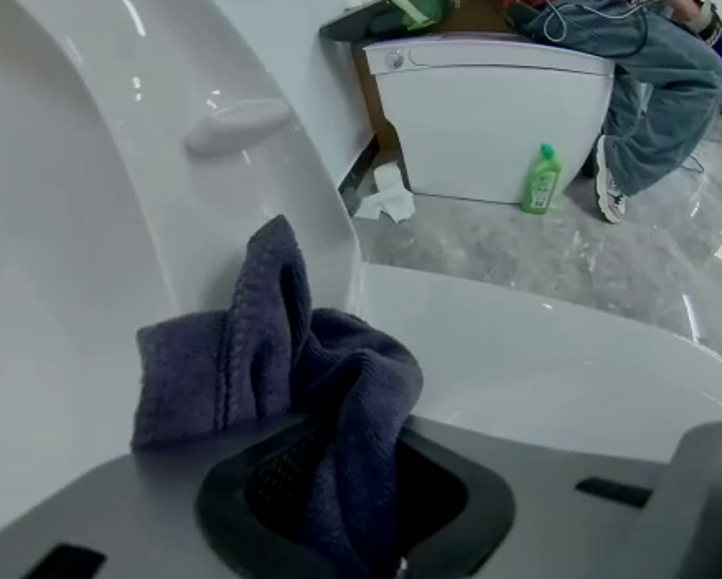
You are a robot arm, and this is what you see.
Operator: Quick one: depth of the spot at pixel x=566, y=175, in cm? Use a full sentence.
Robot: The range from the camera to the spot at pixel x=566, y=175 is 60.0 cm.
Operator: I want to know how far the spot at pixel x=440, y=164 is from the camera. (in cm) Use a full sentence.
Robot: The spot at pixel x=440, y=164 sits 73.8 cm from the camera.
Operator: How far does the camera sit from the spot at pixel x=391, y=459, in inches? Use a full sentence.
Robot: The camera is separated from the spot at pixel x=391, y=459 by 3.0 in.
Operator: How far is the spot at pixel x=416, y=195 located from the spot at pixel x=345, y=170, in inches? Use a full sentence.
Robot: Between the spot at pixel x=416, y=195 and the spot at pixel x=345, y=170, the distance is 11.4 in.
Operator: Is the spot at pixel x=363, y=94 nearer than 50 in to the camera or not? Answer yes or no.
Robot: Yes.
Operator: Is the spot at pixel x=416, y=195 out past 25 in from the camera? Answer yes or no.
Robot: Yes.
